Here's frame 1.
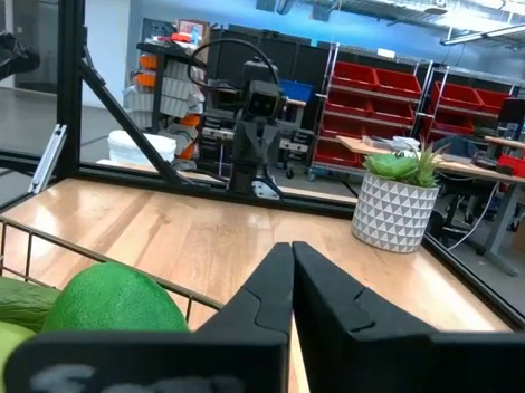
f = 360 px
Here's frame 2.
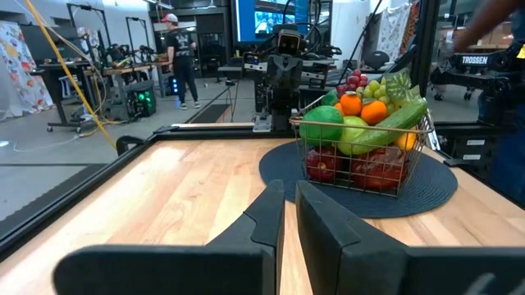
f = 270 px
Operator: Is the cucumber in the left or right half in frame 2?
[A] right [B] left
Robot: [A] right
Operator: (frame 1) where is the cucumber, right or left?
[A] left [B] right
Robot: [A] left
